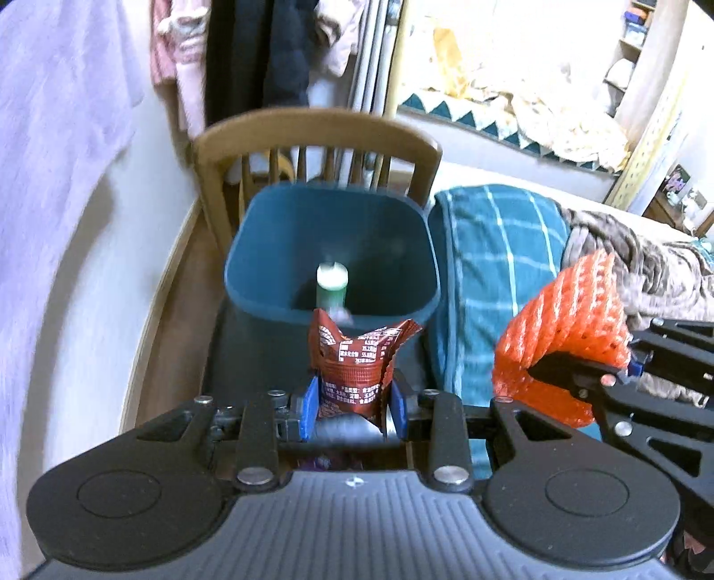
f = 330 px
distance from camera to the surface at <501, 95>: 1.298 m
range offset the surface at <233, 175> behind the surface at <181, 366>: 0.521 m
the surface at <492, 232> depth from viewpoint: 0.616 m
the surface at <181, 366> → the surface at <236, 87> length: 0.889 m
the surface at <236, 87> depth from viewpoint: 0.766 m
point-to-point distance the surface at <502, 444>–the surface at <255, 206>: 0.393 m
more remote of the surface at <502, 444> and the surface at <255, 206>: the surface at <255, 206>
